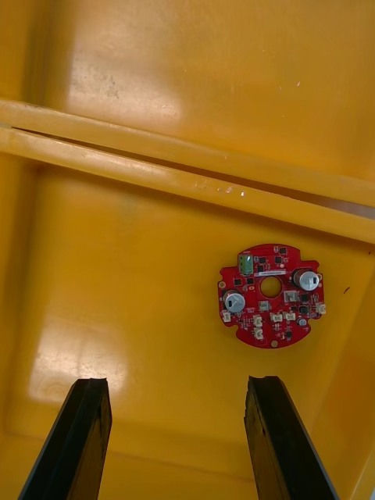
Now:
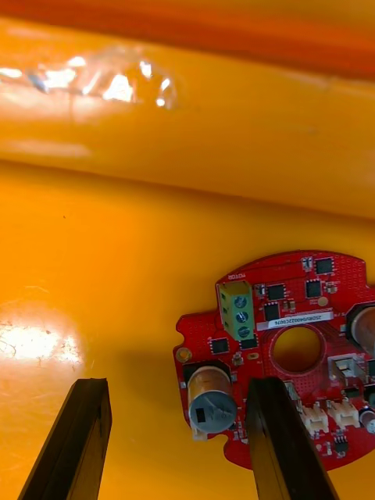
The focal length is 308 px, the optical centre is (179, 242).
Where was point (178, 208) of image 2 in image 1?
[225, 221]
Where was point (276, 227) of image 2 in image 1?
[264, 233]
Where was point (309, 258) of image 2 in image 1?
[277, 247]
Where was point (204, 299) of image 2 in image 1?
[232, 261]
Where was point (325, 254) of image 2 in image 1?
[283, 245]
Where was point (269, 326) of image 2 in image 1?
[259, 274]
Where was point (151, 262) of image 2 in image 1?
[212, 243]
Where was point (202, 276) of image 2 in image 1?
[232, 251]
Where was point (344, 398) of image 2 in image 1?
[290, 311]
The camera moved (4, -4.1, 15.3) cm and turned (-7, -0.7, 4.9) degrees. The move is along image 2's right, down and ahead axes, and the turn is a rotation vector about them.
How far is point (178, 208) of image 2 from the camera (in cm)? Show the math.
In image 1: (225, 221)
Lens distortion: small
With the camera's turn undone = (225, 221) rotated by (7, 0.7, -4.9) degrees = (226, 179)
Disparity in x = 226 - 178 = 48 px
Pixels from centre = 226 - 179 = 47 px
Depth = (focal length * move right - pixels from centre * move ahead) / disparity = (308 * 4 - 47 * 15.3) / 48 = (1232 - 719.1) / 48 = 512.9 / 48 = 10.7 cm
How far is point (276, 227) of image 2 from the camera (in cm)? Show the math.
In image 1: (264, 233)
Lens distortion: small
With the camera's turn undone = (264, 233) rotated by (7, 0.7, -4.9) degrees = (266, 187)
Disparity in y = 187 - 227 = -40 px
Pixels from centre = 187 - 242 = -55 px
Depth = (focal length * move down - pixels from centre * move ahead) / disparity = (308 * (-4.1) - (-55) * 15.3) / (-40) = (-1262.8 - (-841.5)) / (-40) = -421.3 / (-40) = 10.5 cm
